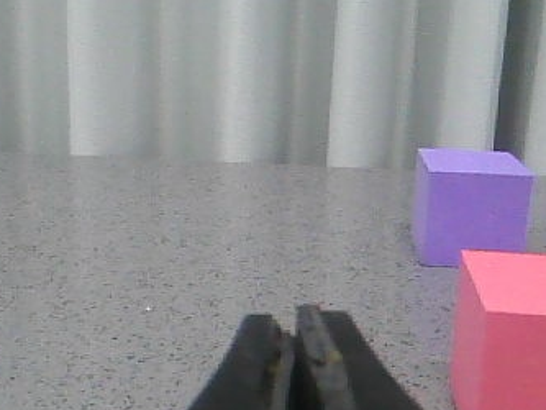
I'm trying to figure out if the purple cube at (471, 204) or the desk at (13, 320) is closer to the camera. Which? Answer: The desk sits closer.
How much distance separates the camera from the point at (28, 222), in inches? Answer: Looks like 21.7 in.
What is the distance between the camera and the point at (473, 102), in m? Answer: It's about 0.705 m away.
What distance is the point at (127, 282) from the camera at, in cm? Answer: 45.2 cm, roughly.
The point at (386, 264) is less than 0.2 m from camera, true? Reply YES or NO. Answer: NO
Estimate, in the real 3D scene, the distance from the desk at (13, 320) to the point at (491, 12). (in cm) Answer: Straight line: 47.2 cm.
